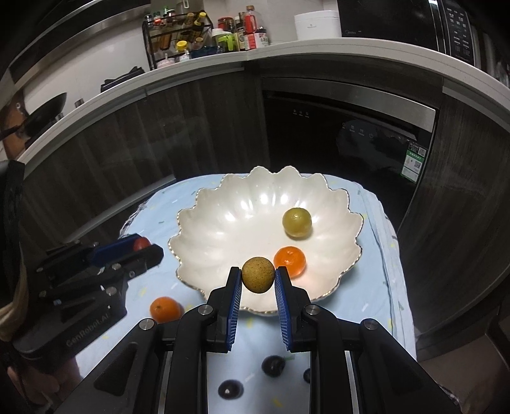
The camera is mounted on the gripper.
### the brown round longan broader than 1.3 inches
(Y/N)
N

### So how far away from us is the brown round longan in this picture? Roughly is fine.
4 inches

